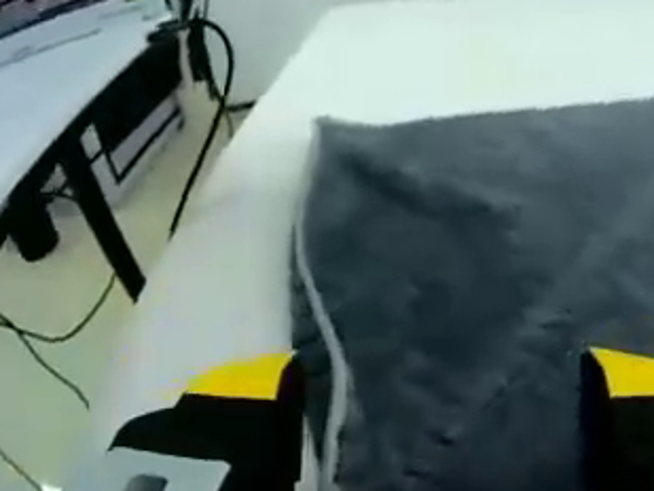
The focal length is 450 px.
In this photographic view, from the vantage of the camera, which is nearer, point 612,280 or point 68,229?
point 612,280

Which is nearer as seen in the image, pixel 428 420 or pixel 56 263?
pixel 428 420

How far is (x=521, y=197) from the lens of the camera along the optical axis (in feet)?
0.810

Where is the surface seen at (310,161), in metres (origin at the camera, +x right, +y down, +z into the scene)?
(-0.013, -0.062, 0.332)

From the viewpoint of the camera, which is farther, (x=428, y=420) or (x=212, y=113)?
(x=212, y=113)

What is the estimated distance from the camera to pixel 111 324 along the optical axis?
1.427 metres

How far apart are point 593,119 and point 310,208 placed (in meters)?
0.237

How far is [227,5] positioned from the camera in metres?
2.353

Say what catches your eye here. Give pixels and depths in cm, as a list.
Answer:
- white table [449, 47]: 53.4 cm
- dark grey towel [640, 248]: 18.8 cm

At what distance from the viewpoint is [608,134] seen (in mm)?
283

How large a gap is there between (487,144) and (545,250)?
0.125m

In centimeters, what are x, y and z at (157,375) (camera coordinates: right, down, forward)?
(-8.2, 6.3, 19.8)

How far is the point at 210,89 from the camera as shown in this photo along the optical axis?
2604 mm

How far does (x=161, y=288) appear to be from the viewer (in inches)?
9.79

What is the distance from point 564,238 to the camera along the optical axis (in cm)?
21.1

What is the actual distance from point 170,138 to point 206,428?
2.599 meters

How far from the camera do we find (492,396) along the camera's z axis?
0.507 feet

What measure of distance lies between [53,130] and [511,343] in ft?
0.653
